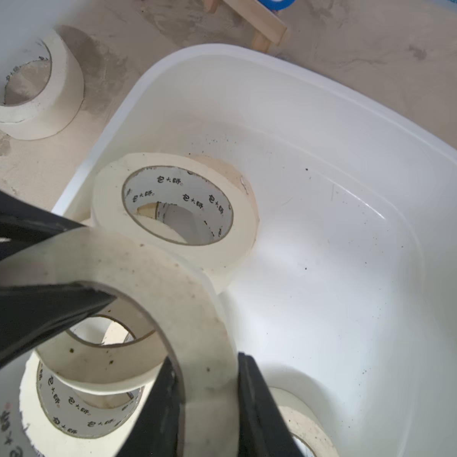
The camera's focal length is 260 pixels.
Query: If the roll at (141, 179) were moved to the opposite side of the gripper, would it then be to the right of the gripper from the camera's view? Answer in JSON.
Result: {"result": "yes"}
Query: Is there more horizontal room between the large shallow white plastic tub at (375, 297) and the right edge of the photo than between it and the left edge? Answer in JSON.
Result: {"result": "no"}
